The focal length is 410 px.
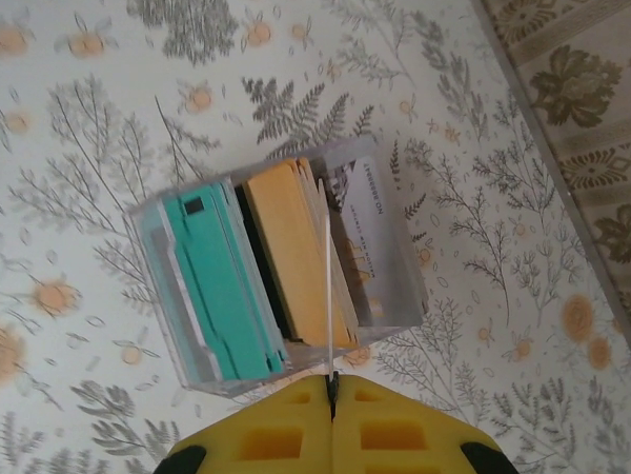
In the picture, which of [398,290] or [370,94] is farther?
[370,94]

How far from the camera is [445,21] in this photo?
0.31 meters

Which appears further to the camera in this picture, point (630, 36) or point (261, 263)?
point (630, 36)

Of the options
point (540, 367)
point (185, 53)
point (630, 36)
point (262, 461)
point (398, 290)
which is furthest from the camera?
point (540, 367)

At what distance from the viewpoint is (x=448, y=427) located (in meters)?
0.07

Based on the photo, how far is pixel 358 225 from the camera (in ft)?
0.68

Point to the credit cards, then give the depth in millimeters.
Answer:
(218, 294), 203 millimeters

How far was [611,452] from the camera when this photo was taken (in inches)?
13.67

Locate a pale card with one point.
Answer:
(329, 292)

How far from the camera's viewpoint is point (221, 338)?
0.21 m

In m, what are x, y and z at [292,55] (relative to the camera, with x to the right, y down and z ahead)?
(-0.014, -0.117, 0.264)

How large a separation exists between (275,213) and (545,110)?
0.937 feet

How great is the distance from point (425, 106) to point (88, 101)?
0.22m

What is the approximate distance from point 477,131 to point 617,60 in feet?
0.35

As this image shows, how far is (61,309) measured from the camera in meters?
0.21

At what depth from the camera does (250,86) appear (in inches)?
9.99

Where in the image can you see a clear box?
[144,241]

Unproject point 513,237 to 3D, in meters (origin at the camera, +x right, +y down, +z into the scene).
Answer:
(0.158, 0.000, 0.321)

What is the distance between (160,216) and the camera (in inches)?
7.92
